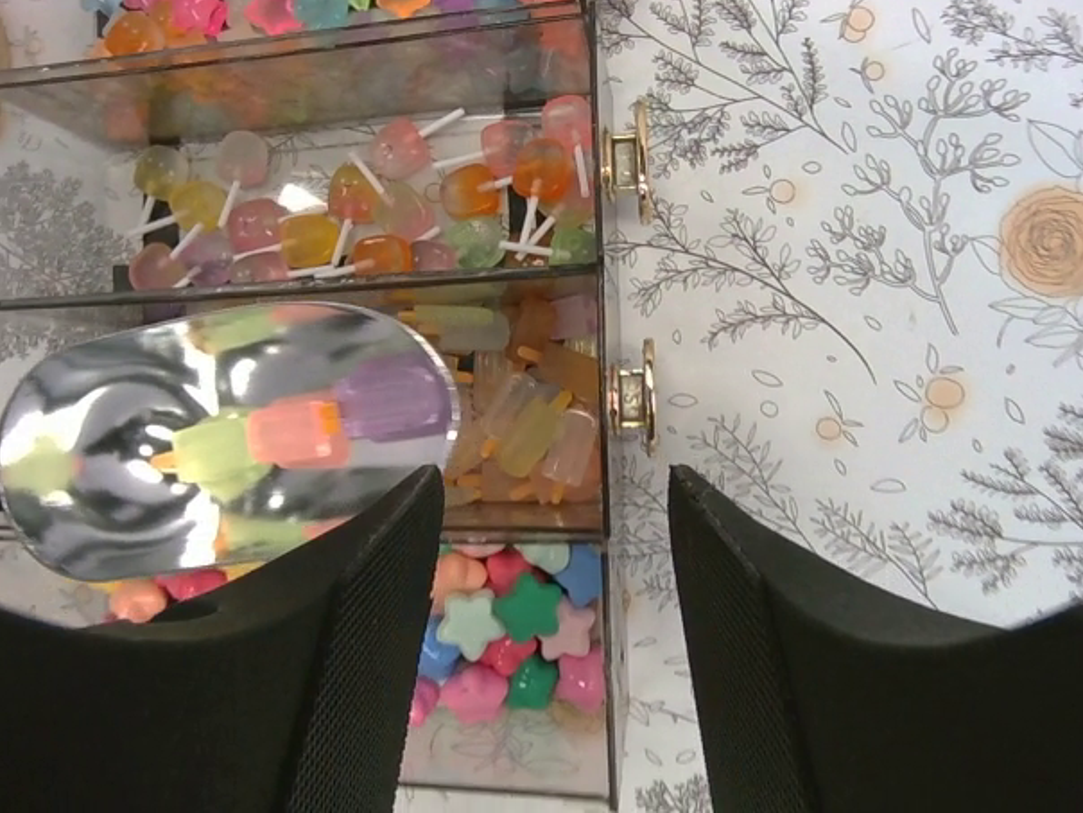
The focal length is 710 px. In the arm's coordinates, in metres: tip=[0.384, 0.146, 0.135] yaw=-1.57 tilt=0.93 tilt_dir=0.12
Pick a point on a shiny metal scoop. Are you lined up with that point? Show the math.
Shiny metal scoop: at (203, 440)
Where the gripper would land, going straight down: (602, 459)
Error right in the image ≈ -0.092 m
Error up in the image ≈ 0.008 m
Image right, in the arm's axes = (cos(yaw), sin(yaw)) = (cos(-1.57), sin(-1.57)) = (0.001, -1.000)
Image up, in the arm's axes = (-sin(yaw), cos(yaw)) = (1.000, 0.001)
Move = error right · image right + error up · image up = -0.092 · (0.001, -1.000) + 0.008 · (1.000, 0.001) = (0.008, 0.092) m
Target = tip + move = (0.384, 0.146) + (0.008, 0.092) = (0.392, 0.238) m
Length of the move = √(0.008² + 0.092²) = 0.092 m
Lined up (within 0.02 m)? 0.092 ≥ 0.02, so no
